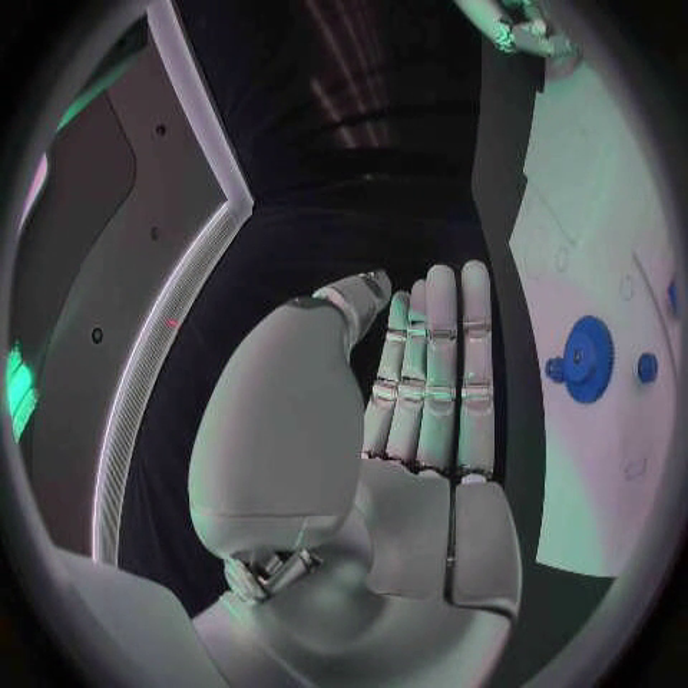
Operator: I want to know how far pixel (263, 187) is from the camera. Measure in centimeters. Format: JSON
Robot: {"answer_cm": 121.1}
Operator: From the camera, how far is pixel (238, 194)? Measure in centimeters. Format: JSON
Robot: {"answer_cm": 118.4}
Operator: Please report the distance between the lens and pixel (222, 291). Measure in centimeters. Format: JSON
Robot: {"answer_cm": 102.9}
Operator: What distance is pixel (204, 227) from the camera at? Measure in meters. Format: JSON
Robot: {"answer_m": 1.086}
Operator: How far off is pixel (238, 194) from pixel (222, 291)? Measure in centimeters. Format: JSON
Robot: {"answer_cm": 68.9}
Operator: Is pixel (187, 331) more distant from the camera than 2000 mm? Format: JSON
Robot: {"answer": false}
